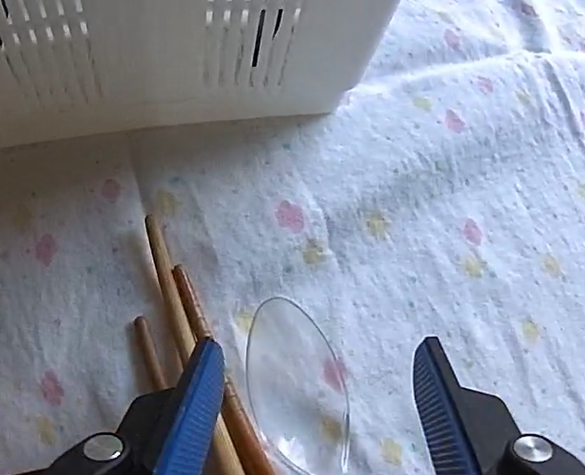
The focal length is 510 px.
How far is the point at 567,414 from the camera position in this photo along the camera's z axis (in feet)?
0.50

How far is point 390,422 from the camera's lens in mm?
144

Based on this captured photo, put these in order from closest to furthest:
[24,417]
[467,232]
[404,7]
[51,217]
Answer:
[24,417]
[51,217]
[467,232]
[404,7]

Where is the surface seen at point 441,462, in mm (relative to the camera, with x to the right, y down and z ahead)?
(29, 44, 90)

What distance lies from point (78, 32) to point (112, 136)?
5.2 centimetres

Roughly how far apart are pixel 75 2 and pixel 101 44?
0.02 metres

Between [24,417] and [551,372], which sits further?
[551,372]

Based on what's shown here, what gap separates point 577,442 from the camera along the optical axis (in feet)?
0.49

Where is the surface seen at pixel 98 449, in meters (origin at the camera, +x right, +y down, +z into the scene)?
(-0.033, 0.036, 0.078)

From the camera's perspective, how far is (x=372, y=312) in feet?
0.51

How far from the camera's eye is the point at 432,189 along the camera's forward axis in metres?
0.17

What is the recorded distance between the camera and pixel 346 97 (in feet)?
0.59

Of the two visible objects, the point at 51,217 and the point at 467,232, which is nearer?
the point at 51,217

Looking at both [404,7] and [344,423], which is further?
[404,7]

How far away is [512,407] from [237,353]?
0.299ft

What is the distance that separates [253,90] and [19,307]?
97 millimetres

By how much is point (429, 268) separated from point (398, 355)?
3.1 cm

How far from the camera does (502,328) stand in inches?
6.31

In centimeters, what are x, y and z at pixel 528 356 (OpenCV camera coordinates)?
(8.0, 4.1, 15.8)

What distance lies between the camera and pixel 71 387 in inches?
5.18

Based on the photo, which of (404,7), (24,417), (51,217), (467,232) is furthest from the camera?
(404,7)

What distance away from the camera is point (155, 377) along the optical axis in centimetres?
13.4

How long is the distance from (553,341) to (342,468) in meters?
0.09
